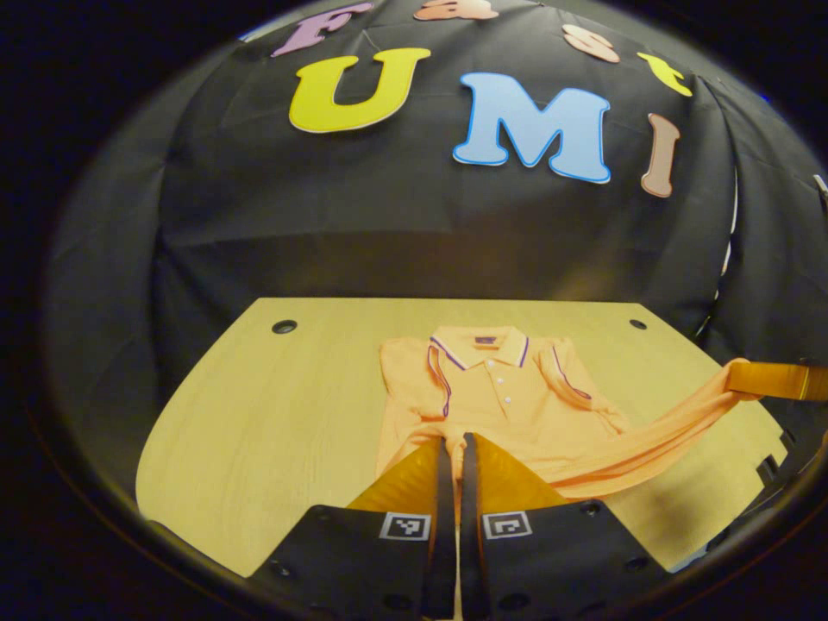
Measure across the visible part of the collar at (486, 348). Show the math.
True size ≈ 15.6 cm
Opposite edges: (440, 348), (528, 348)
Size in pixels = 528 - 440 = 88 px
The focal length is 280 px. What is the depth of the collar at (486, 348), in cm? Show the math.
Depth = focal length * true size / size in pixels = 280 * 15.6 / 88 = 49.6 cm
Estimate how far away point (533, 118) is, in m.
0.449
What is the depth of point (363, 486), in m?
0.228
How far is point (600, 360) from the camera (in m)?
0.467
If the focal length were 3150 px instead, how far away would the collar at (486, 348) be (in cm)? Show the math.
Depth = focal length * true size / size in pixels = 3150 * 15.6 / 88 = 558.4 cm
